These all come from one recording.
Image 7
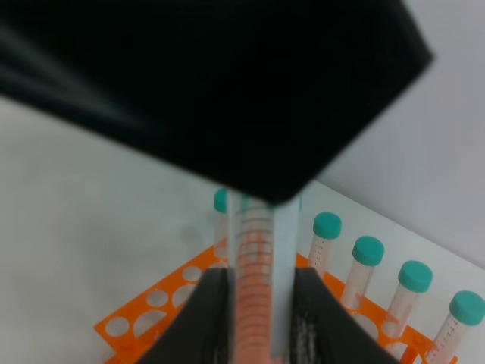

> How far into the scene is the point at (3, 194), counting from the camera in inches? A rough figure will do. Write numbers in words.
Twenty-one inches
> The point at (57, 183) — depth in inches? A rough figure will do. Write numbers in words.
Twenty-two inches
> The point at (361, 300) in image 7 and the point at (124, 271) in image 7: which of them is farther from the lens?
The point at (124, 271) in image 7
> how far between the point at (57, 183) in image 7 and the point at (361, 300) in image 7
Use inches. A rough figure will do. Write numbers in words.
Fifteen inches
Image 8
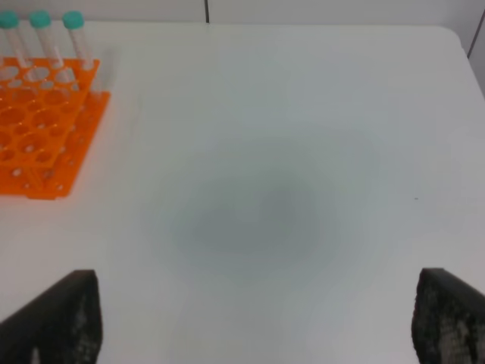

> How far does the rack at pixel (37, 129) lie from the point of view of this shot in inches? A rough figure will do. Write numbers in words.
Nineteen inches
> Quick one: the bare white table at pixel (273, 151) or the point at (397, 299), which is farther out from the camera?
The bare white table at pixel (273, 151)
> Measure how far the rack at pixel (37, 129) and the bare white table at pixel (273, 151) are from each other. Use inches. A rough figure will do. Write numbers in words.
Ten inches
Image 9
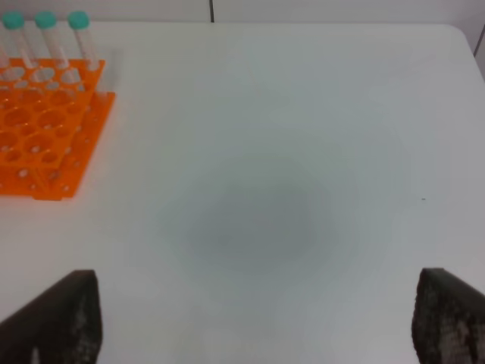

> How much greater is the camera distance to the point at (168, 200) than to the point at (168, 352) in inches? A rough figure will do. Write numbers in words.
Four inches
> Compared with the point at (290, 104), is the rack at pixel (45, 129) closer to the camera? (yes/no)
Yes
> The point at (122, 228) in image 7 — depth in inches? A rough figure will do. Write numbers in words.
Twenty inches
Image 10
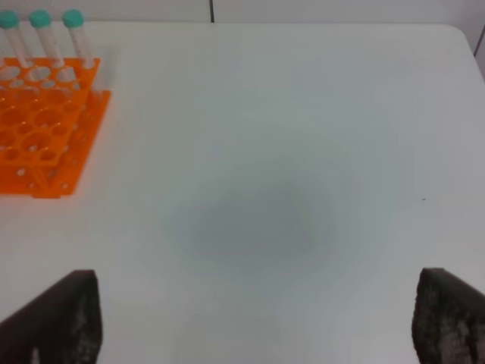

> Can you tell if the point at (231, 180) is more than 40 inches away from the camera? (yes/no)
No
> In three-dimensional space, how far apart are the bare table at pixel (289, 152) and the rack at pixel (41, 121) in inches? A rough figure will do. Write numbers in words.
Ten inches
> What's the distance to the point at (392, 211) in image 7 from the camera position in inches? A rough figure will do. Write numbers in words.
Twenty-two inches
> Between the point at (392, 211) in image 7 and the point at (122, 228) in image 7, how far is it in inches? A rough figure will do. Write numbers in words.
Thirteen inches
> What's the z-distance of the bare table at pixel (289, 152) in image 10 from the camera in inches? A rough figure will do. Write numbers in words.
Twenty inches
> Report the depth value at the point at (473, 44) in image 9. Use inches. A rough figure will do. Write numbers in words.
Twenty-eight inches
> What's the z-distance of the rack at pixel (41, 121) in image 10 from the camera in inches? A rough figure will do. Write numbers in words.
Nineteen inches
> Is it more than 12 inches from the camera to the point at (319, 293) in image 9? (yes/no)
Yes
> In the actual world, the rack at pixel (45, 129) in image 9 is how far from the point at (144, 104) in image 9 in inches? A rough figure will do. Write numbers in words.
Five inches
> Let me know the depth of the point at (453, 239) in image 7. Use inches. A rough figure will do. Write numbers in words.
Twenty-one inches
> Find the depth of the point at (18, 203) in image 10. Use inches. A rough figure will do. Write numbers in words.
Nineteen inches
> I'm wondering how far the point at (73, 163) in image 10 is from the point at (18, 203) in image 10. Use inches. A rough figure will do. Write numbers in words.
Three inches
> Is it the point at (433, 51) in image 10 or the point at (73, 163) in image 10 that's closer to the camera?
The point at (73, 163) in image 10
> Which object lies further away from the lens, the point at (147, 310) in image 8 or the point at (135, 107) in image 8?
The point at (135, 107) in image 8
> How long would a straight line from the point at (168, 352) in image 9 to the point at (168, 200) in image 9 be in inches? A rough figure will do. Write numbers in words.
Six inches
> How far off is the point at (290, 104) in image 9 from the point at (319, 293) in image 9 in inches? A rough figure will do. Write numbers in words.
Ten inches
